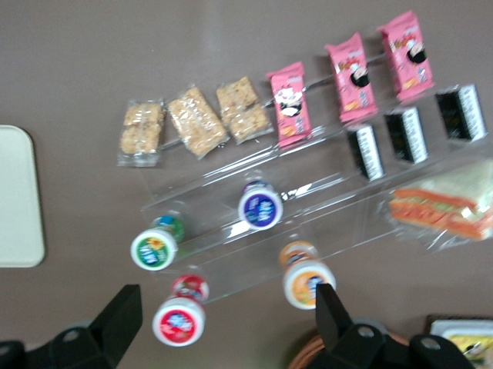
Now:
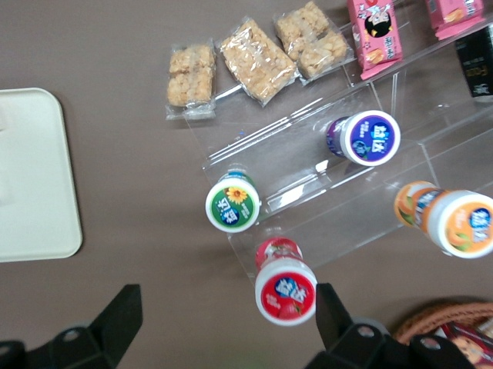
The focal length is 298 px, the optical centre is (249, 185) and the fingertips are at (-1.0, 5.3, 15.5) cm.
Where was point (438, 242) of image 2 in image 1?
[286, 296]
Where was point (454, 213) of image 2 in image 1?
[296, 278]
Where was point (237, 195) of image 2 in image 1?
[156, 244]
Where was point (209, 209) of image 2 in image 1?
[134, 252]
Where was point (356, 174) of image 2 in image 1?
[253, 231]
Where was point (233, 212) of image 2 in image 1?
[152, 256]
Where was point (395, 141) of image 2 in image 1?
[278, 213]
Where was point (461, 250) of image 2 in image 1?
[301, 303]
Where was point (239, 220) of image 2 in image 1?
[157, 262]
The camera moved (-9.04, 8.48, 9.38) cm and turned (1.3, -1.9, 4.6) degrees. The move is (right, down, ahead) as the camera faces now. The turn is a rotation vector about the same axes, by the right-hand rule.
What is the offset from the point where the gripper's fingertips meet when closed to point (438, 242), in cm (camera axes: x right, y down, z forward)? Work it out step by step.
Same point in image 1: (286, 296)
Lens distortion: small
Without the rotation = (286, 296) rotated by (-1.3, 1.9, -4.6) degrees = (306, 301)
Parallax in x = 306 - 438 = -132 px
Pixels from centre = 306 - 249 = 57 px
Depth = (focal length × move right - pixels from centre × move ahead) / parallax = (298 × (-9.04) - 57 × 9.38) / (-132) = (-2693.92 - 534.66) / (-132) = -3228.58 / (-132) = 24.5 cm
Right of the camera ≈ 15.8 cm
Down from the camera ≈ 4.8 cm
From the fingertips = (right, down, depth) - fingertips = (15.8, 4.8, 24.5) - (-1.0, 5.3, 15.5) = (16.8, -0.5, 9.0) cm
Is that point where the fingertips would close? no
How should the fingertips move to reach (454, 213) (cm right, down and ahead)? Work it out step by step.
Same point in image 1: (296, 278)
Lens distortion: small
Without the rotation = (296, 278) rotated by (-1.3, 1.9, -4.6) degrees = (314, 282)
Parallax in x = 314 - 454 = -140 px
Pixels from centre = 314 - 249 = 65 px
Depth = (focal length × move right - pixels from centre × move ahead) / parallax = (298 × (-9.04) - 65 × 9.38) / (-140) = (-2693.92 - 609.7) / (-140) = -3303.62 / (-140) = 23.6 cm
Right of the camera ≈ 16.4 cm
Down from the camera ≈ 2.3 cm
From the fingertips = (right, down, depth) - fingertips = (16.4, 2.3, 23.6) - (-1.0, 5.3, 15.5) = (17.4, -3.0, 8.1) cm
Is that point where the fingertips would close? no
